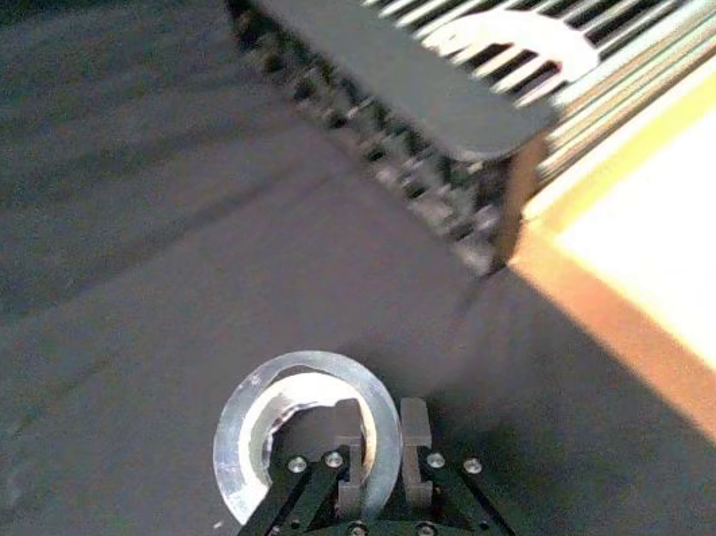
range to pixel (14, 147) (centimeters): 32
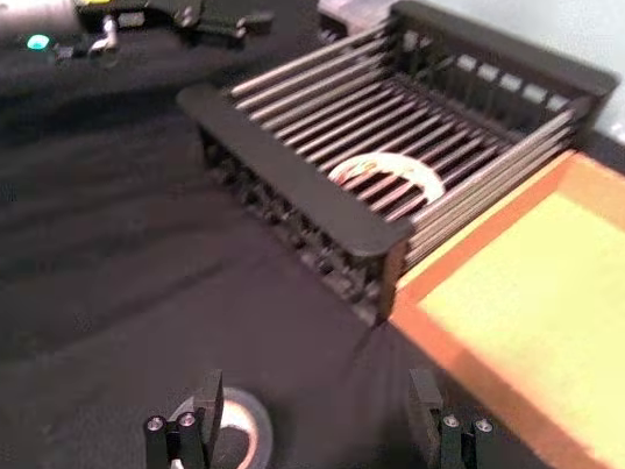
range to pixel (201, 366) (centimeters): 29
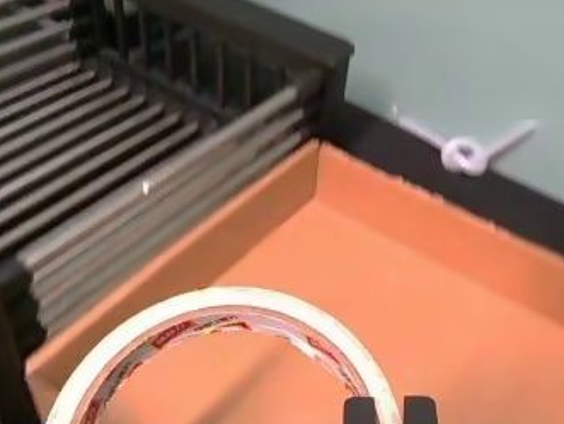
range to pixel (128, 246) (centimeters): 29
